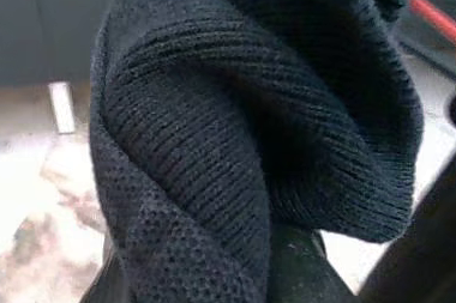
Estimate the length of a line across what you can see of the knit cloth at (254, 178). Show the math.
Real span ~ 4.6 cm
Endpoints: (96, 176), (412, 181)
Apparent span = sqrt((412 - 96)**2 + (181 - 176)**2) = 316 px
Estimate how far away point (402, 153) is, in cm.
7.0
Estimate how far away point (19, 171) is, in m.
1.102
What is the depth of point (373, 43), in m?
0.062
